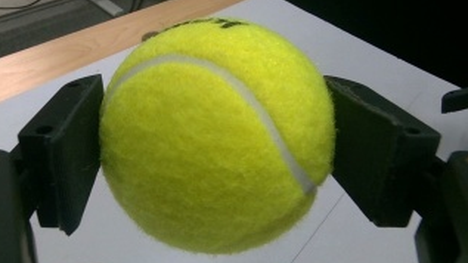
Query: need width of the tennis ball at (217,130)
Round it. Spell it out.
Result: Seven centimetres
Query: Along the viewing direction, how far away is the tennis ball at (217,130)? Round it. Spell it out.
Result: Eight centimetres
